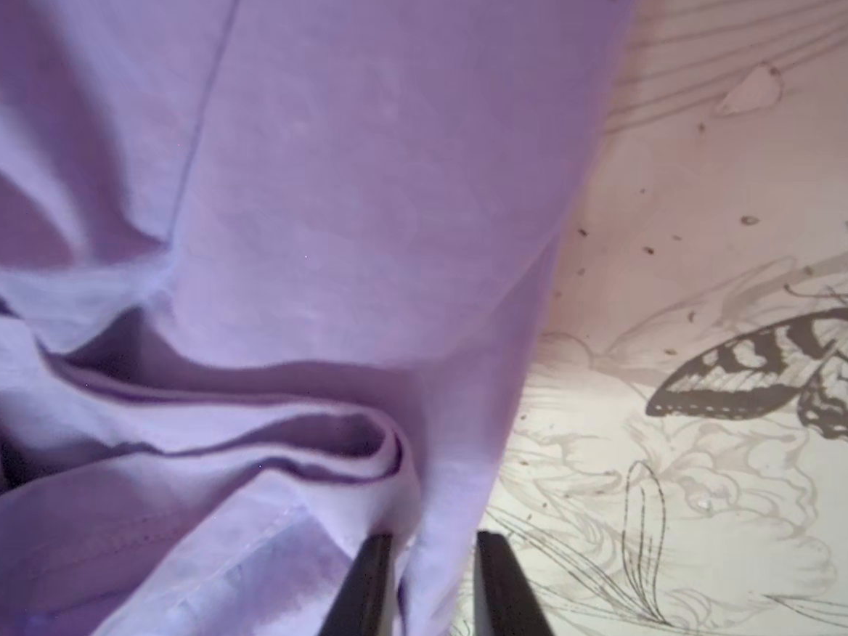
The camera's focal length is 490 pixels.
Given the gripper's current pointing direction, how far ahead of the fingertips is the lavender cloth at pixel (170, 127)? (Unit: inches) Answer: 0.6in.
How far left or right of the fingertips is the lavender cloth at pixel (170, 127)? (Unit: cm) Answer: Left 4.2cm.
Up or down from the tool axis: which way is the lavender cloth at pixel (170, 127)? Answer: Up.
